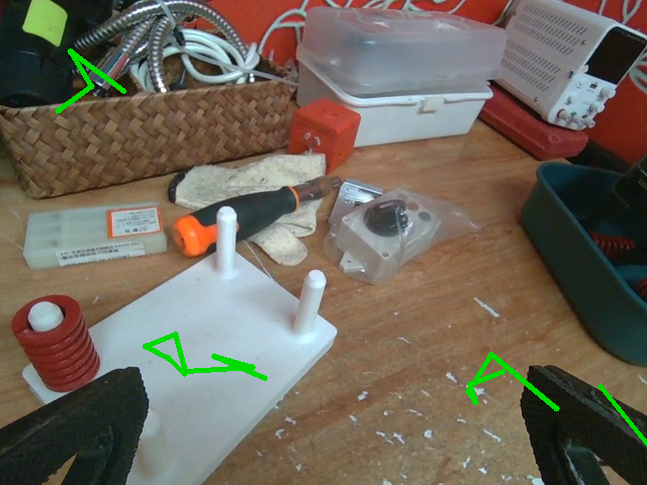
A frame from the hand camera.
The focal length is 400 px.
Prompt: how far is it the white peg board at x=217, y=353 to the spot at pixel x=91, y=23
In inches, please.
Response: 13.2 inches.

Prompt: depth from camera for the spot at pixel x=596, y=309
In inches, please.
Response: 13.6 inches.

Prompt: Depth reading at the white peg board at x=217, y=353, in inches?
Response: 10.2 inches.

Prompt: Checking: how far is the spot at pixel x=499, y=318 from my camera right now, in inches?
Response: 13.9 inches.

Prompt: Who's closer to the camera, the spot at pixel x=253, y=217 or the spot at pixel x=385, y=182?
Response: The spot at pixel x=253, y=217.

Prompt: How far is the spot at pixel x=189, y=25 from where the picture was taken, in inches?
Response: 16.3 inches.

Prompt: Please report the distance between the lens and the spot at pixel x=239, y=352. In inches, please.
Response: 10.3 inches.

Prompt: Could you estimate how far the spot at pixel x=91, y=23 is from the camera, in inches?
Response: 14.3 inches.

